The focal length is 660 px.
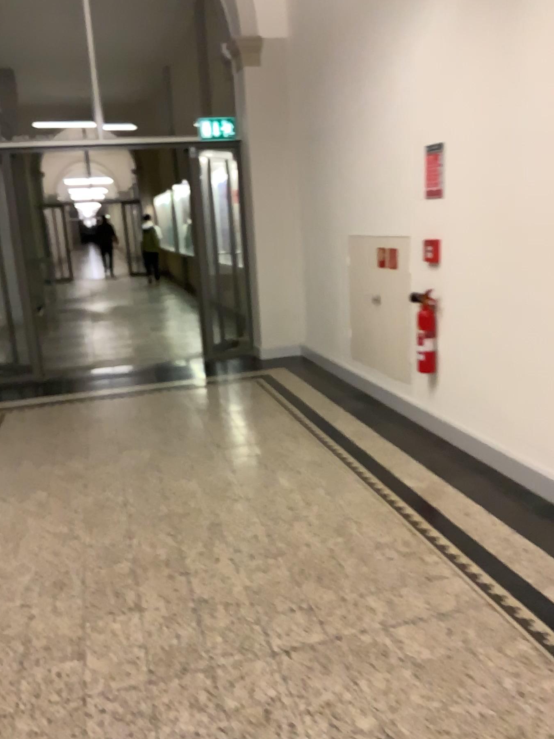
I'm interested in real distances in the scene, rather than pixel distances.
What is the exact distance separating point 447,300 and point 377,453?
100 cm

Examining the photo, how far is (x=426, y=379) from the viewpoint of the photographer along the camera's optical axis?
4165 millimetres

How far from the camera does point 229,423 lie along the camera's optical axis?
4.72 meters

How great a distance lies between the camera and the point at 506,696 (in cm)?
194

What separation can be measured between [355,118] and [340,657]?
381 centimetres

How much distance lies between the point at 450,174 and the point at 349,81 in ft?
5.06

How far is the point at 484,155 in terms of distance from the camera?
3367 millimetres

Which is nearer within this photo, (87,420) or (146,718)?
(146,718)

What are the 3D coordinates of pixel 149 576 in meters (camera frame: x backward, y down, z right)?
(-2.70, 0.85, -0.52)

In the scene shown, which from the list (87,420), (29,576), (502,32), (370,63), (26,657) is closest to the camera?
(26,657)

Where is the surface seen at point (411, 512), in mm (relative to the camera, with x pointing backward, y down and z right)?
(-3134, 675, 632)

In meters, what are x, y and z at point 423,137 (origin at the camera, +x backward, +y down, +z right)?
(-3.91, -1.38, 0.87)

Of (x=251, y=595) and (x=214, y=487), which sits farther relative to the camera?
(x=214, y=487)

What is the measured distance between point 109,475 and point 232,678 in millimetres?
1954

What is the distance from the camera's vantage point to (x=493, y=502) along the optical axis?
10.4ft

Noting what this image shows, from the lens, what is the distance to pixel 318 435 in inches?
171

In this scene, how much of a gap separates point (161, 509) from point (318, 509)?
31.0 inches

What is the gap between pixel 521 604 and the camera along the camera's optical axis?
7.82 feet

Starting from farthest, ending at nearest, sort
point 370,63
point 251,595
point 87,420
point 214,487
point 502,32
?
point 87,420 > point 370,63 > point 214,487 > point 502,32 > point 251,595

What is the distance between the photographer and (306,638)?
224cm

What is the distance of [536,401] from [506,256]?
2.38 feet

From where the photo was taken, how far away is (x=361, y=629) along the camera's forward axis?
7.46ft

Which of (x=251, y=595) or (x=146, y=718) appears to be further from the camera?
(x=251, y=595)
